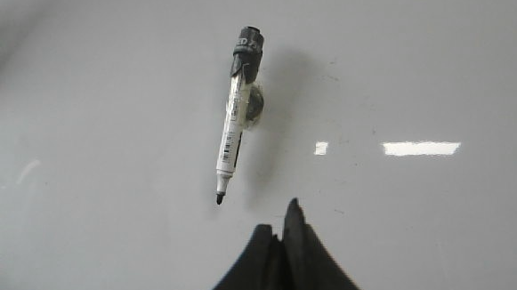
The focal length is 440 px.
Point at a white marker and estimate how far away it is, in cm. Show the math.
Location: (236, 122)
Edge pixels: (217, 185), (253, 27)
Size in the image = √((253 - 217)² + (185 - 27)²) = 162 px
Physical size ≈ 12.3 cm
Depth = focal length × physical size / size in the image = 440 × 12.3 / 162 = 33.4 cm
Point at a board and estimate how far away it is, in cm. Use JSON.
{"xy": [445, 68], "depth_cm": 35.5}
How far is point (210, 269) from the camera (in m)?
0.346
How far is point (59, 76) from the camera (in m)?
0.362
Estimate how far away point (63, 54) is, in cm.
36.4
